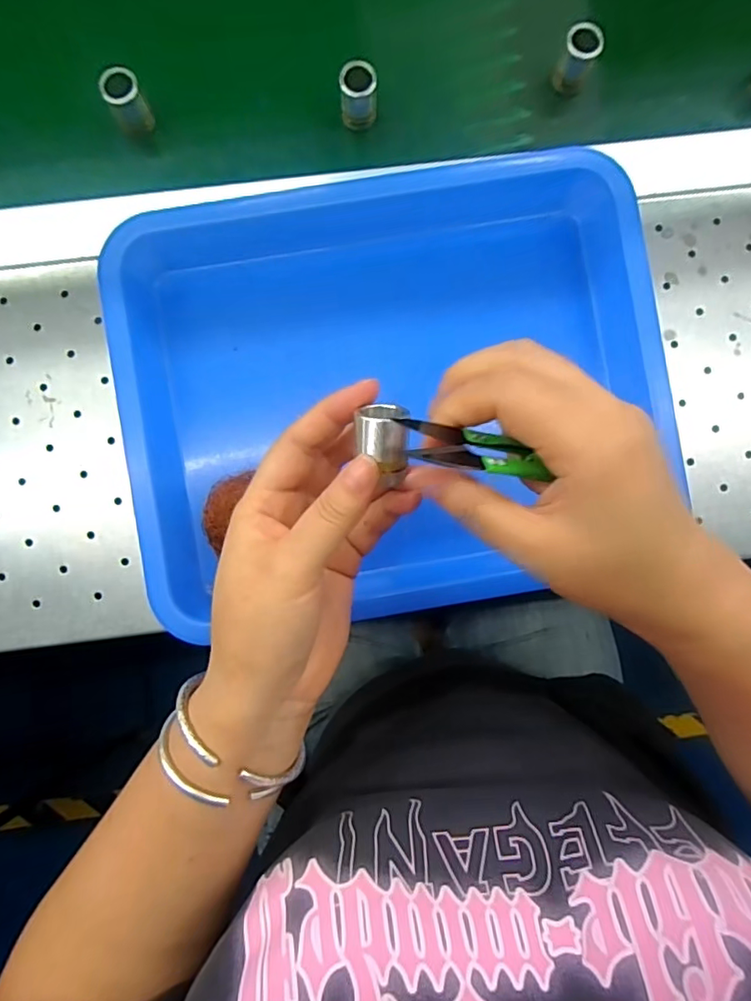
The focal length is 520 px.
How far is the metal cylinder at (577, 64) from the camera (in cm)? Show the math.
Edge pixels: (592, 21), (564, 97)
Actual size: about 5.3 cm
Size in pixels = sqrt((592 - 564)^2 + (97 - 21)^2) = 81 px
Depth = focal length * actual size / size in pixels = 520 * 5.3 / 81 = 34.0 cm
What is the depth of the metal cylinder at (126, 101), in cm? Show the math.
Edge pixels: (111, 66), (143, 136)
Actual size: about 4.9 cm
Size in pixels = sqrt((143 - 111)^2 + (136 - 66)^2) = 77 px
Depth = focal length * actual size / size in pixels = 520 * 4.9 / 77 = 33.1 cm
